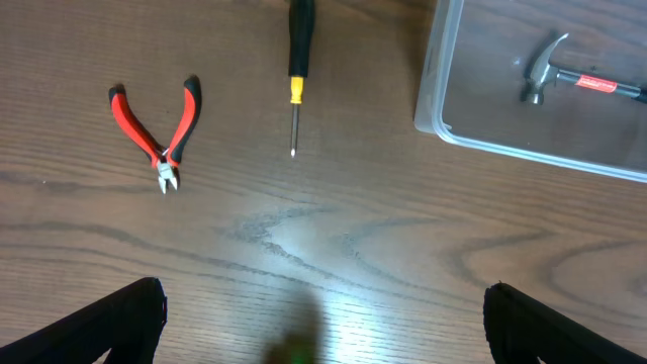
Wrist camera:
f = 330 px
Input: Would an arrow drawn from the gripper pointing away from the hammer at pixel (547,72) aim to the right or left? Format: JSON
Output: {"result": "left"}
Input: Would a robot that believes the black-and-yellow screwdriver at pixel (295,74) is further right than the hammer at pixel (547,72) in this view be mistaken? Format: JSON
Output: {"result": "yes"}
